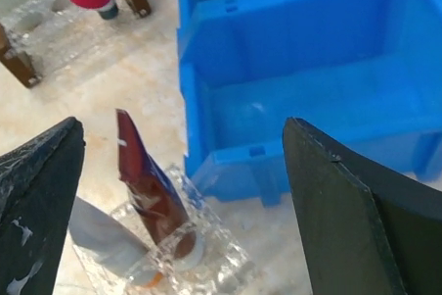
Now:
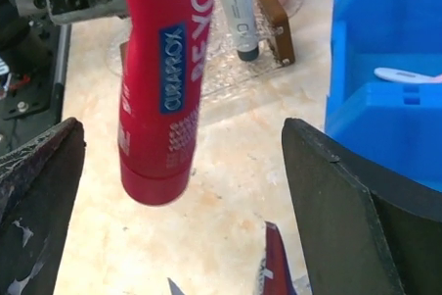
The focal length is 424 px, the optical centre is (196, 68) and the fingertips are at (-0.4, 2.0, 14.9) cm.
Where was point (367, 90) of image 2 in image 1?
[199, 9]
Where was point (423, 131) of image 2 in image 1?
[248, 33]
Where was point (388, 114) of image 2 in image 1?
[219, 24]
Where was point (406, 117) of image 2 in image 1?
[231, 23]
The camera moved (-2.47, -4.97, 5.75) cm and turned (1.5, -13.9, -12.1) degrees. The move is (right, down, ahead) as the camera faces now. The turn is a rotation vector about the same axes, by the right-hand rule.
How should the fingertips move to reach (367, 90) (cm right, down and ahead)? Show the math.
In image 1: (199, 9)
Lens distortion: small
Without the rotation = (199, 9) rotated by (-1.5, 13.9, 12.1) degrees = (315, 31)
Disparity in y = 31 − 90 = -59 px
Pixels from centre = 31 − 68 = -37 px
Depth = (focal length × move down − pixels from centre × move ahead) / disparity = (424 × (-4.97) − (-37) × 5.75) / (-59) = (-2107.28 − (-212.75)) / (-59) = -1894.53 / (-59) = 32.1 cm
Right of the camera = (x − centre x) × depth / focal length = (367 − 196) × 32.1 / 424 = 12.9 cm
Down from the camera = (y − centre y) × depth / focal length = (90 − 68) × 32.1 / 424 = 1.7 cm
From the fingertips = (right, down, depth) − fingertips = (12.9, 1.7, 32.1) − (-0.4, 2.0, 14.9) = (13.3, -0.3, 17.2) cm
Is that point where the fingertips would close? no
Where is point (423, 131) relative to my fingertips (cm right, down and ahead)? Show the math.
In image 1: (248, 33)
Lens distortion: small
Without the rotation = (248, 33) rotated by (-1.5, 13.9, 12.1) degrees = (362, 66)
Disparity in y = 66 − 131 = -65 px
Pixels from centre = 66 − 68 = -2 px
Depth = (focal length × move down − pixels from centre × move ahead) / disparity = (424 × (-4.97) − (-2) × 5.75) / (-65) = (-2107.28 − (-11.5)) / (-65) = -2095.78 / (-65) = 32.2 cm
Right of the camera ≈ 17.4 cm
Down from the camera ≈ 4.9 cm
From the fingertips = (right, down, depth) − fingertips = (17.4, 4.9, 32.2) − (-0.4, 2.0, 14.9) = (17.8, 2.9, 17.3) cm
Is that point where the fingertips would close? no
